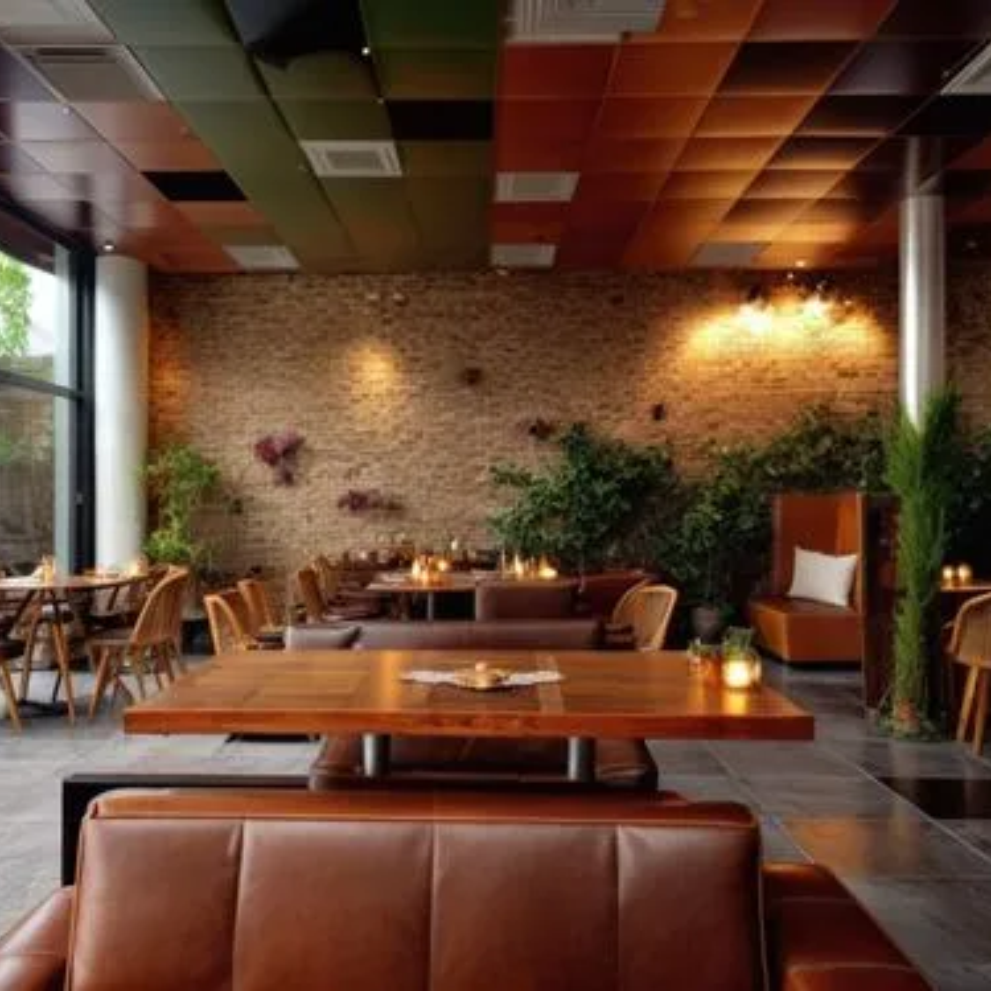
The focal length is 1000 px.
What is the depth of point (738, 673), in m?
2.623
